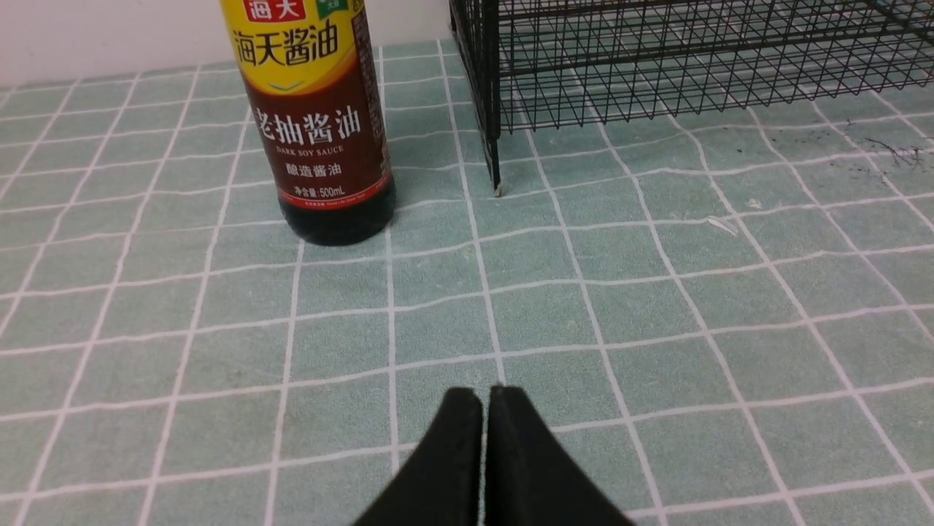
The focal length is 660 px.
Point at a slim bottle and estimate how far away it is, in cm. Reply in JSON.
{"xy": [300, 39], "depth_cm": 27.1}
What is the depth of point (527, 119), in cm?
43.6
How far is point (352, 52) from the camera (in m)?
0.288
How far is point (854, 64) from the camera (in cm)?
48.6
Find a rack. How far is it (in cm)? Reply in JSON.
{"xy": [579, 63], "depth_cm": 49.1}
